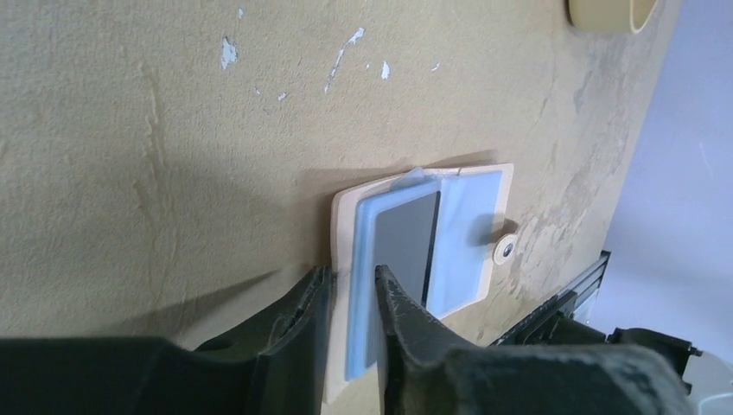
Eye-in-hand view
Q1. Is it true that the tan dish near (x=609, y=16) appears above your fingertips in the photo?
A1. yes

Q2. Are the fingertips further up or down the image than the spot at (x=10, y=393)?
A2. up

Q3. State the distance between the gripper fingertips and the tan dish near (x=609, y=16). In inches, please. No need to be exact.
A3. 10

